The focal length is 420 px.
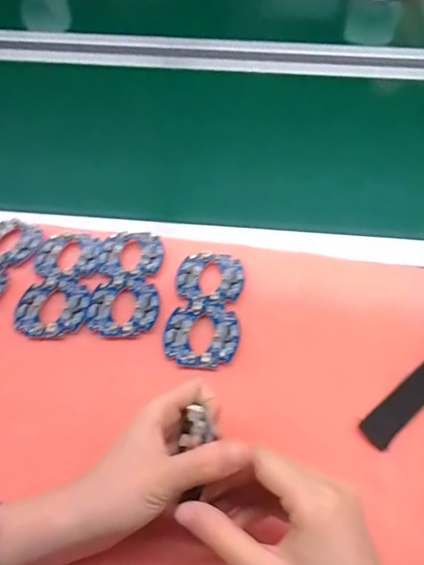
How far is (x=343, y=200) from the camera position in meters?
1.093

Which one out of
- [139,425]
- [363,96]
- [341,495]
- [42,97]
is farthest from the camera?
[363,96]

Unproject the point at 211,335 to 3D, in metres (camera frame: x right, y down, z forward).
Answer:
(-0.001, 0.047, 0.377)

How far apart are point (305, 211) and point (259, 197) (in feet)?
0.416

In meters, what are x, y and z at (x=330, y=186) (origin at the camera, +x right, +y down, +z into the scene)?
(0.306, -0.247, 1.091)

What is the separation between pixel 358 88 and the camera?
96.6cm

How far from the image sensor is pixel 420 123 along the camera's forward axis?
97.0 cm

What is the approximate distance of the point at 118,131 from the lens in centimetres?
100.8

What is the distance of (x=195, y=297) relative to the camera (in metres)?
0.403

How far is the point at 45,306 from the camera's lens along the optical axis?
1.305 ft

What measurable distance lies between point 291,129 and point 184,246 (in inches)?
28.27

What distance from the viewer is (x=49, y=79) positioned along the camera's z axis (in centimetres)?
85.7

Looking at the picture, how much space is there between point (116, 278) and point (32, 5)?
3.508ft

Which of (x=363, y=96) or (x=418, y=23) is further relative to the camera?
(x=418, y=23)

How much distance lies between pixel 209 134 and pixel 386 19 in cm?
50.3

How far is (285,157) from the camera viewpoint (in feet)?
3.506

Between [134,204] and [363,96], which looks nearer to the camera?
[363,96]

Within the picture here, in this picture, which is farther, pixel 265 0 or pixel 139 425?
pixel 265 0

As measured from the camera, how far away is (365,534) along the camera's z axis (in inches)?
8.51

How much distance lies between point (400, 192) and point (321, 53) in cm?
38.3

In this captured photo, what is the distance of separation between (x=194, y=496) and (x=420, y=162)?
1004 mm

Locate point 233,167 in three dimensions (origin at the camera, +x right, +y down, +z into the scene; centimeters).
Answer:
(5.6, -29.9, 110.4)

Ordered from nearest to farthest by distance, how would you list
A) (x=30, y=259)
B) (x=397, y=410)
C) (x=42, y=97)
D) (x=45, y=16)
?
(x=397, y=410)
(x=30, y=259)
(x=42, y=97)
(x=45, y=16)
